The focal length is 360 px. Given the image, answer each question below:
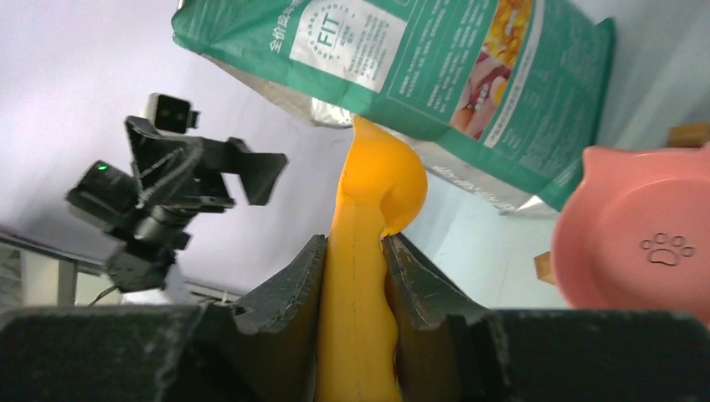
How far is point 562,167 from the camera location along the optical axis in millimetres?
315

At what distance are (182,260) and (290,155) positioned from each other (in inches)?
12.98

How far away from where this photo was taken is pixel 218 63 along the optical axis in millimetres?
258

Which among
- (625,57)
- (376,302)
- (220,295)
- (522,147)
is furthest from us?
(220,295)

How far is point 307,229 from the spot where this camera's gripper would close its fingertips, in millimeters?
696

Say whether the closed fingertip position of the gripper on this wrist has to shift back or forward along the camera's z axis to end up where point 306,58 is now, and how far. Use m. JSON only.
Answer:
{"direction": "forward", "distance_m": 0.098}

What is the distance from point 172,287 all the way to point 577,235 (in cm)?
48.8

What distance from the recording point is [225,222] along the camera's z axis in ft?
2.567

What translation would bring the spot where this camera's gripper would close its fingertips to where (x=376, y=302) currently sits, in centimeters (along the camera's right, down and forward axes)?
(0.6, 1.2, -4.5)

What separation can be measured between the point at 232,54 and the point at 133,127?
172 millimetres

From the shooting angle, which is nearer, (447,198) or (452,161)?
(452,161)

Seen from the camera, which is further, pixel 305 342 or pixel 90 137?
pixel 90 137

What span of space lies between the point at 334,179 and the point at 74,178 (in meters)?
0.507

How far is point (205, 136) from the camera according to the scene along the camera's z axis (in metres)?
0.719

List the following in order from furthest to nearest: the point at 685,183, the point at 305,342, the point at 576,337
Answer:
the point at 685,183 → the point at 305,342 → the point at 576,337

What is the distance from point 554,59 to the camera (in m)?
0.293

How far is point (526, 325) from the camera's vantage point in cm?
3.4

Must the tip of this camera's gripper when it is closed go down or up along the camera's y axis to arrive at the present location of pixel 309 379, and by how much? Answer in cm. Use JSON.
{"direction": "down", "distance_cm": 2.5}

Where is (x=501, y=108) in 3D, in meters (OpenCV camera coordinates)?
(0.111, -0.072, 0.276)

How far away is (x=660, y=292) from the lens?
23.3 cm

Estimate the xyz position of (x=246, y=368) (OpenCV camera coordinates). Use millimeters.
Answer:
(-15, 23, 49)

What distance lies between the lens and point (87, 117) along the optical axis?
65.6cm

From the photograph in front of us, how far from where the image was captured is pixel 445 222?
20.68 inches

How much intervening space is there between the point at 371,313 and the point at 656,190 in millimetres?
261

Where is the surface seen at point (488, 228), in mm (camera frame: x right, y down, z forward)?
(159, 31, 438)

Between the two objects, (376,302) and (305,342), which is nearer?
(305,342)

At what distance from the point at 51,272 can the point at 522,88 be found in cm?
74.6
